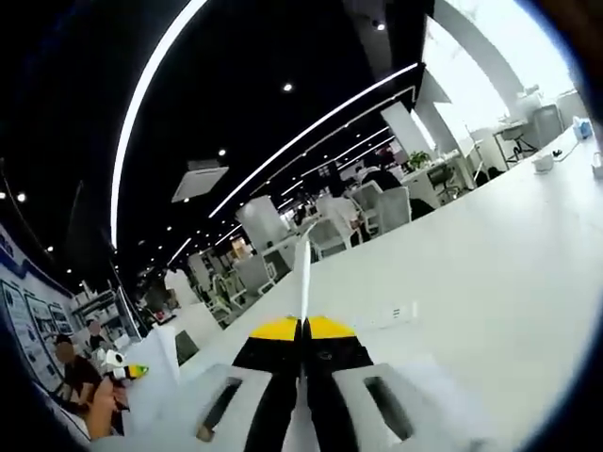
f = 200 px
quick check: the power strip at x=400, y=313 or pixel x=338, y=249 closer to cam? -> power strip at x=400, y=313
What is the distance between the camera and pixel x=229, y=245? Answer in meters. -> 5.12
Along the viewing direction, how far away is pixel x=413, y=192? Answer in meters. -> 2.52
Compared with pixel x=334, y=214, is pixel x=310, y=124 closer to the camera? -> no
